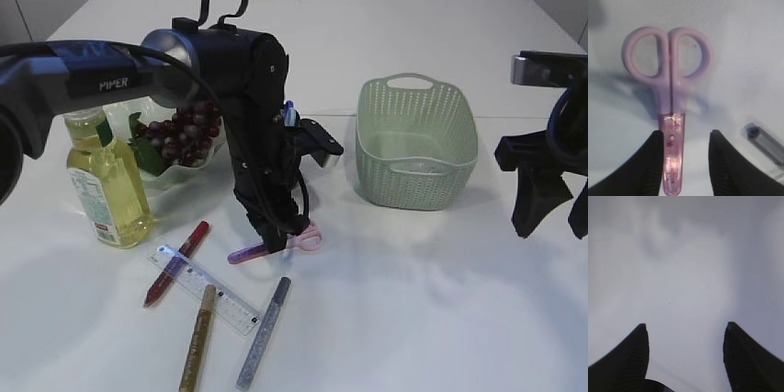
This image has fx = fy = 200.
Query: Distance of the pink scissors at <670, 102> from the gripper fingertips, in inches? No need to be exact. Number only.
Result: 1
